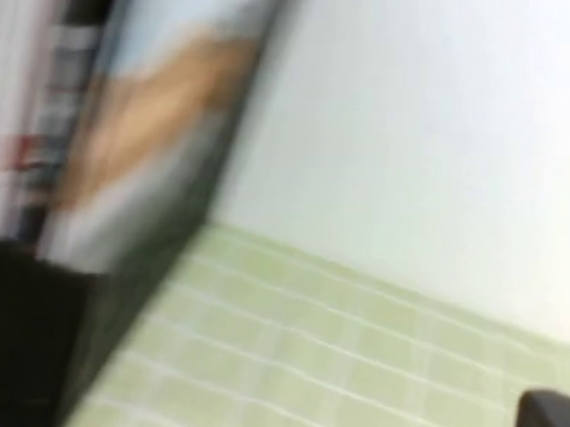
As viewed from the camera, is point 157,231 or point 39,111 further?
point 157,231

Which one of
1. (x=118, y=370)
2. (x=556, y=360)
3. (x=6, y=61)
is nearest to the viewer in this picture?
(x=6, y=61)

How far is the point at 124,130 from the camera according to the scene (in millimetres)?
382

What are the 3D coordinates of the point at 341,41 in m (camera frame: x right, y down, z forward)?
(0.037, -0.114, 0.576)

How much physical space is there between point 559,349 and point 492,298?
0.057m

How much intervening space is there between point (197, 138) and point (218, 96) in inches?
1.17

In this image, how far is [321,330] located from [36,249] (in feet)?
0.782

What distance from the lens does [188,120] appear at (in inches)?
18.76

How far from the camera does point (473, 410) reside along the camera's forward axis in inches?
21.09

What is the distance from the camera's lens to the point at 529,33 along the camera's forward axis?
0.554m

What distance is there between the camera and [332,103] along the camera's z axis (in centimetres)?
59.5

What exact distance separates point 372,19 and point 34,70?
0.284 meters

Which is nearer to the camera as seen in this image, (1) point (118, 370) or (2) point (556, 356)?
(1) point (118, 370)

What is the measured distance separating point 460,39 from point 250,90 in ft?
0.464

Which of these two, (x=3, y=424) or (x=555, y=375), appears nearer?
(x=3, y=424)

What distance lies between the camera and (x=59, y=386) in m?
0.387

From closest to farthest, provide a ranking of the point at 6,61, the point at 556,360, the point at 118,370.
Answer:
the point at 6,61 → the point at 118,370 → the point at 556,360

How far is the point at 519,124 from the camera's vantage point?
580mm

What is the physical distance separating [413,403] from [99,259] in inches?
8.60

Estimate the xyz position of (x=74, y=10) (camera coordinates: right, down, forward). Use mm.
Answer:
(-81, -79, 330)

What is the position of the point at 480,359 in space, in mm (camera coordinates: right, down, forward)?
(131, 98, 591)

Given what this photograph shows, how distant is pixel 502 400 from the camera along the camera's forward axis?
0.555m

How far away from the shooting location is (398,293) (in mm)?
633
